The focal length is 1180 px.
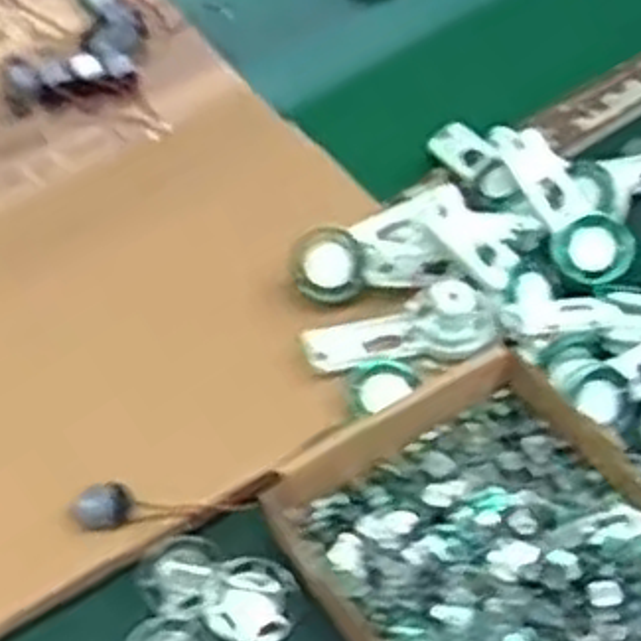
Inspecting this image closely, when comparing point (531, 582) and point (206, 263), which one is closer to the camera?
point (531, 582)

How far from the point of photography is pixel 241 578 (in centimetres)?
53.0

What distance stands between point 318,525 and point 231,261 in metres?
0.201

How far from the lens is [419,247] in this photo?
0.605m

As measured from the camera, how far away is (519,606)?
0.498 m

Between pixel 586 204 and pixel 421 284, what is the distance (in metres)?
0.107

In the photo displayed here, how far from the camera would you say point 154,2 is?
808 millimetres

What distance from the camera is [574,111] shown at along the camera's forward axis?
735 millimetres

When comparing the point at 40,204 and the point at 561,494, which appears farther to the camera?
the point at 40,204

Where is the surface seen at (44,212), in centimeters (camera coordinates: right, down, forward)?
(-16.0, -6.2, 69.3)

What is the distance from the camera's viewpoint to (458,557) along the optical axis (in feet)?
1.725

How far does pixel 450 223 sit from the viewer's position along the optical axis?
59.1 cm

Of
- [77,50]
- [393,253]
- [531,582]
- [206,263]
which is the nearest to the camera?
[531,582]

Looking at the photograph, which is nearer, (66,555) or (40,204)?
(66,555)

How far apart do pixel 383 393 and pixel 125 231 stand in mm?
203

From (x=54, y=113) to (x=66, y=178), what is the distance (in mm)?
60

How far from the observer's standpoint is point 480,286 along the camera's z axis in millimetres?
602

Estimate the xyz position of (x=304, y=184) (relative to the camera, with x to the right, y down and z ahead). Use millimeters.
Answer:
(-9, -78, 686)

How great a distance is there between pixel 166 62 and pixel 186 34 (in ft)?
0.103

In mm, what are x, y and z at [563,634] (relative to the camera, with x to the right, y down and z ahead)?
(101, 130, 483)

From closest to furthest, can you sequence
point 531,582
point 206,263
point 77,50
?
point 531,582 → point 206,263 → point 77,50

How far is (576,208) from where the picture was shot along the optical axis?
63.8cm

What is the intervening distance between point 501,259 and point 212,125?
0.687ft
